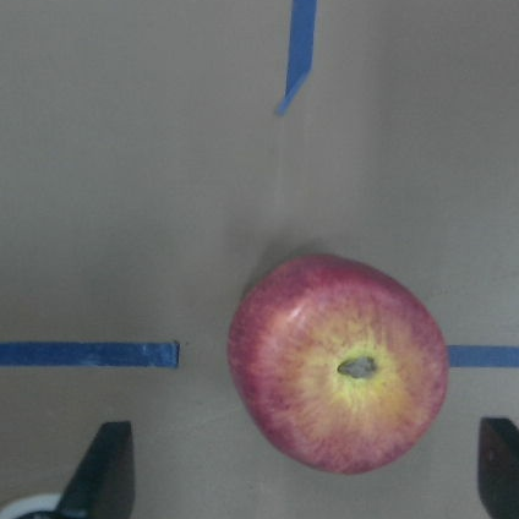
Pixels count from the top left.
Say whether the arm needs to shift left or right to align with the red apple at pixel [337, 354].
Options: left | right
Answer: right
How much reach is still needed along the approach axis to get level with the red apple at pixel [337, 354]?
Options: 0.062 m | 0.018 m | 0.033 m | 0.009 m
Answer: 0.033 m
